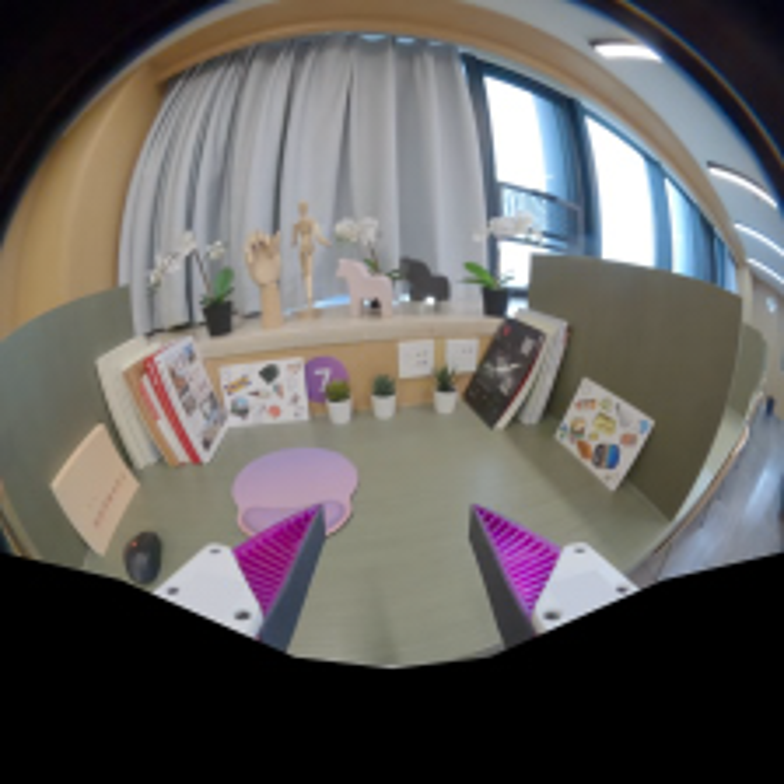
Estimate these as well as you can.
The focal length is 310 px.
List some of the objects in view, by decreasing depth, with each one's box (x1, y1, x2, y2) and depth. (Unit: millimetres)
1. pink horse figurine: [336, 259, 392, 315], 732 mm
2. wooden mannequin figure: [290, 203, 329, 315], 727 mm
3. small potted succulent: [434, 364, 458, 413], 715 mm
4. small potted succulent: [371, 374, 396, 420], 700 mm
5. small potted succulent: [326, 378, 354, 424], 700 mm
6. sticker sheet: [220, 357, 308, 427], 681 mm
7. black book: [466, 318, 546, 430], 676 mm
8. white potted orchid: [150, 231, 234, 336], 641 mm
9. wooden mannequin figure: [245, 231, 284, 329], 624 mm
10. white potted orchid: [462, 214, 542, 315], 601 mm
11. red and white book: [150, 336, 228, 462], 513 mm
12. purple mouse pad: [231, 448, 357, 536], 490 mm
13. sticker sheet: [556, 378, 654, 490], 481 mm
14. red and white book: [144, 346, 200, 462], 452 mm

